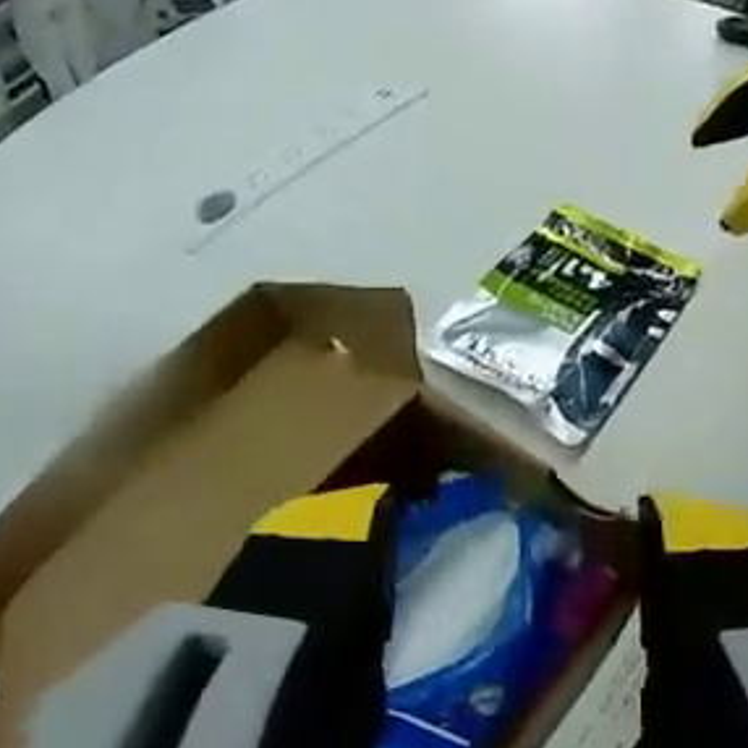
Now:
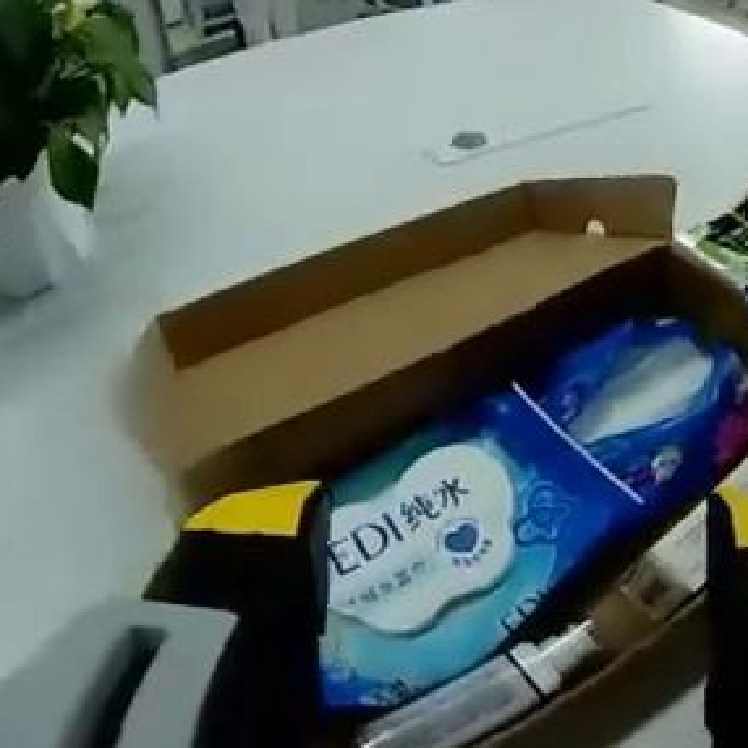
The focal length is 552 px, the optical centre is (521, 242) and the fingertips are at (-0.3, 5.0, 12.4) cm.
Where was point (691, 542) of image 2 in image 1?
out of view
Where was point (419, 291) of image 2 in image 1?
[188, 456]
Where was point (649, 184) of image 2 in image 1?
[382, 298]
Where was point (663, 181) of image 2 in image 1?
[395, 294]
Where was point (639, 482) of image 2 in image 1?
[458, 722]
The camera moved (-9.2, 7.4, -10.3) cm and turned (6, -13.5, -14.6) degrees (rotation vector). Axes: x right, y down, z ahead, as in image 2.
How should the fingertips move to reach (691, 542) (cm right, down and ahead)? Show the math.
Match in image 1: out of view, so can't triangulate
Estimated depth ≈ 19.5 cm
Right of the camera ≈ 7.0 cm
Down from the camera ≈ 12.3 cm
From the fingertips = (right, down, depth) − fingertips = (7.0, 12.3, 19.5) − (-0.3, 5.0, 12.4) = (7.3, 7.3, 7.1) cm
Between the fingers? no
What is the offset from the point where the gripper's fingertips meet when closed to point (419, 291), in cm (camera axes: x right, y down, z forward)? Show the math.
Match in image 1: (188, 456)
Lens distortion: too large to triangulate
Estimated depth ≈ 36.4 cm
Right of the camera = (x − centre x) × depth ÷ focal length = (419 − 521) × 36.4 ÷ 552 = -6.7 cm
Down from the camera = (y − centre y) × depth ÷ focal length = (291 − 242) × 36.4 ÷ 552 = 3.2 cm
From the fingertips = (right, down, depth) − fingertips = (-6.7, 3.2, 36.4) − (-0.3, 5.0, 12.4) = (-6.4, -1.8, 24.0) cm
Between the fingers? no
